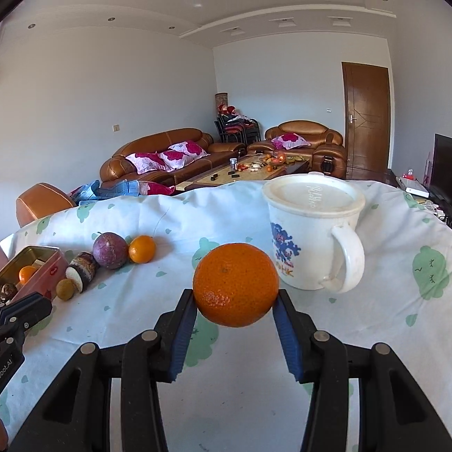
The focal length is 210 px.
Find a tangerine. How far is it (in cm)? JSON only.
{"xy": [235, 283], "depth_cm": 10.1}
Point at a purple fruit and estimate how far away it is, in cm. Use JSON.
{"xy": [110, 250], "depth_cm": 24.5}
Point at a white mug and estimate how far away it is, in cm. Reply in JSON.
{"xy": [314, 209], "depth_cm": 15.4}
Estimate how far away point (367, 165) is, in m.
3.353
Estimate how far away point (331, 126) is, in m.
3.245
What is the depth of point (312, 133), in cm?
313.3
